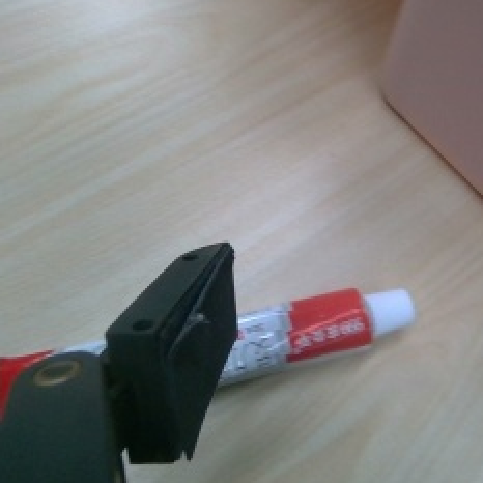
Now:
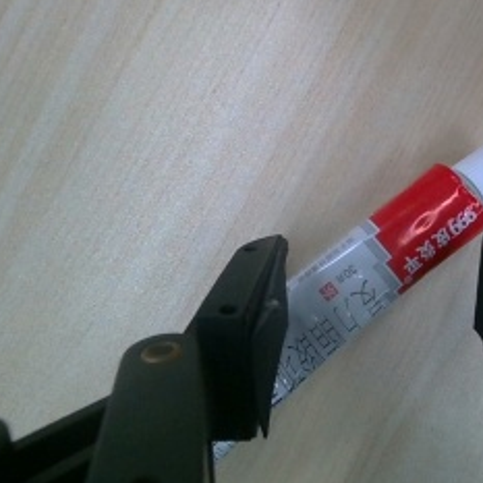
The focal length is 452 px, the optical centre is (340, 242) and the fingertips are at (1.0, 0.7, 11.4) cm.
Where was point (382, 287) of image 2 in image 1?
[276, 348]
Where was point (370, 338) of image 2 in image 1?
[254, 402]
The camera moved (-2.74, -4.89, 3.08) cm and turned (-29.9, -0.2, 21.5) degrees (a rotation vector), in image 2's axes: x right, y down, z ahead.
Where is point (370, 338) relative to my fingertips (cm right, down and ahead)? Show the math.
Same point in image 1: (254, 402)
Lens distortion: small
With the camera's turn undone = (254, 402) rotated by (29.9, 0.2, -21.5) degrees = (278, 183)
Parallax in y = 183 - 338 = -155 px
Pixels from centre = 183 - 242 = -59 px
Depth = (focal length × move down - pixels from centre × move ahead) / parallax = (452 × (-4.89) - (-59) × 3.08) / (-155) = (-2210.28 - (-181.72)) / (-155) = -2028.56 / (-155) = 13.1 cm
Right of the camera = (x - centre x) × depth / focal length = (370 - 340) × 13.1 / 452 = 0.9 cm
Down from the camera = (y - centre y) × depth / focal length = (338 - 242) × 13.1 / 452 = 2.8 cm
Offset = (right, down, depth) - fingertips = (0.9, 2.8, 13.1) - (1.0, 0.7, 11.4) = (-0.1, 2.1, 1.7) cm
Is that point where the fingertips would close? no
